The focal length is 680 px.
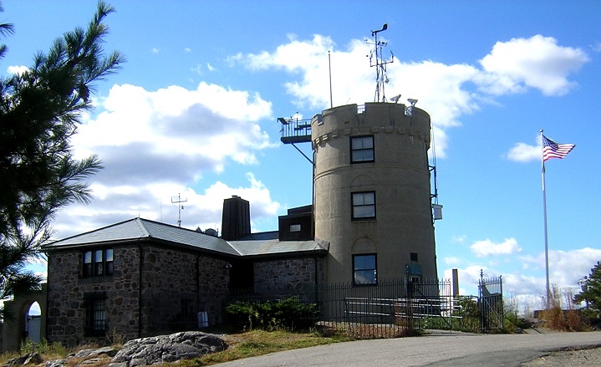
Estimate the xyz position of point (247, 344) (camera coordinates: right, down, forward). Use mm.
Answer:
(-1557, 4770, 20188)

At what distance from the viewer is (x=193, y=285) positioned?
28.0 meters

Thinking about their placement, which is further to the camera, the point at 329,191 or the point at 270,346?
the point at 329,191

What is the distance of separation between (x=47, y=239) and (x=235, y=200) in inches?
1034

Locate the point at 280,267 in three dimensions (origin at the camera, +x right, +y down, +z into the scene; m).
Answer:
(-0.88, 3.65, 29.83)

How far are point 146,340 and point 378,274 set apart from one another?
1155 cm

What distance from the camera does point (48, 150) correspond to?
8.53m

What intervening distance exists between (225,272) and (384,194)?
309 inches

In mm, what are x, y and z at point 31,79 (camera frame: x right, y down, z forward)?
(-3237, -1257, 8211)

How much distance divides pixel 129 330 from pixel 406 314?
33.4ft

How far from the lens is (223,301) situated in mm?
29328

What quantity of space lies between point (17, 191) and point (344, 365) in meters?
9.21

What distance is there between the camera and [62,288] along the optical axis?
89.5 ft

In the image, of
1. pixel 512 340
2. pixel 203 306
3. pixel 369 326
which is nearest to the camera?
pixel 512 340

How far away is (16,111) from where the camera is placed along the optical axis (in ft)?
26.3

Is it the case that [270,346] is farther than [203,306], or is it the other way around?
[203,306]

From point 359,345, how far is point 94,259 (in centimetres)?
1257

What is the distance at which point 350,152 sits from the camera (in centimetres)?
3014

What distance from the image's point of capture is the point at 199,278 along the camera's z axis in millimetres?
28391

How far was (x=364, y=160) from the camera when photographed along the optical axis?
98.3 feet

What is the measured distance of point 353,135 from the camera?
3012 centimetres

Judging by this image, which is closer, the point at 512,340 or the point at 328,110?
the point at 512,340

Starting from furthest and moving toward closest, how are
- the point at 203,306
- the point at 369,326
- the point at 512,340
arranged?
the point at 203,306 > the point at 369,326 > the point at 512,340
